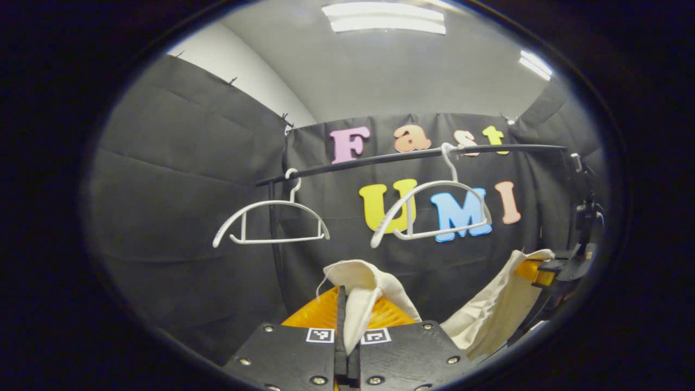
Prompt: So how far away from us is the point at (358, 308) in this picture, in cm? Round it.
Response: Approx. 9 centimetres.

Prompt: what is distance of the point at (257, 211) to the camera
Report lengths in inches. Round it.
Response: Approx. 33 inches.

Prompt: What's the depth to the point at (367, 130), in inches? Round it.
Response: Approx. 45 inches.

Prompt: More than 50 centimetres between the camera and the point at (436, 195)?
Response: Yes.

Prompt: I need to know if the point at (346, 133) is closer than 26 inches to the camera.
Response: No.

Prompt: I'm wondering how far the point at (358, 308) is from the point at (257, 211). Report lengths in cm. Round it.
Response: Approx. 90 centimetres.

